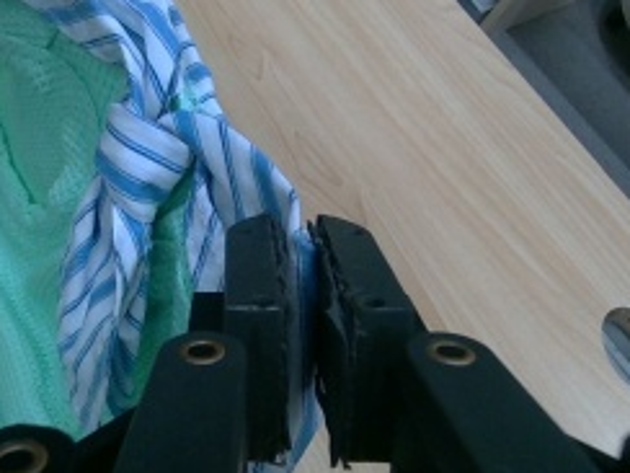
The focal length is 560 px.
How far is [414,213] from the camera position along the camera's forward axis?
12.03 inches

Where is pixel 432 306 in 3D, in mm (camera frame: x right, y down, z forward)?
(56, 34, 283)

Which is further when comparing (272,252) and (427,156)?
(427,156)

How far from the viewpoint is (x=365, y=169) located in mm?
306

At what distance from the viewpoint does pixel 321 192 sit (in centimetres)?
28.7

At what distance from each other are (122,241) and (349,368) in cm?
4.5

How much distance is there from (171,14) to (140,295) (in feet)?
0.194

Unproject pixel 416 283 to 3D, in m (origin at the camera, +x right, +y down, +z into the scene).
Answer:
(0.049, 0.023, 0.286)

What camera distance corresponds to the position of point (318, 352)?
0.090 meters

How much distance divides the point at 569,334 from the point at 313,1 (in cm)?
24.2

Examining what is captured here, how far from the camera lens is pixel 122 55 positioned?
99 mm

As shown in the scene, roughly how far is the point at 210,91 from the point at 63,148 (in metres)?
0.057

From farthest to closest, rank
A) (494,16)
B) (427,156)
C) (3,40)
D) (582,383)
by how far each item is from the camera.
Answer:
(494,16) → (427,156) → (582,383) → (3,40)

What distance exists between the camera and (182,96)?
0.336ft

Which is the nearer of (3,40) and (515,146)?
(3,40)

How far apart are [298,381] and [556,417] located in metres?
0.236

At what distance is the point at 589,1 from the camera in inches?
64.39

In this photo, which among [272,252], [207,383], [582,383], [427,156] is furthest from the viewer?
[427,156]

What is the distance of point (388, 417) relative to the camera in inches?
3.08

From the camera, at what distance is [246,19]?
0.321 metres

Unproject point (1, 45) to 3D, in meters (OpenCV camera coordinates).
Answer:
(-0.079, -0.049, 0.132)

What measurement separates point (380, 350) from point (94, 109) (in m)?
0.091

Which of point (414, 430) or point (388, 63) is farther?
point (388, 63)
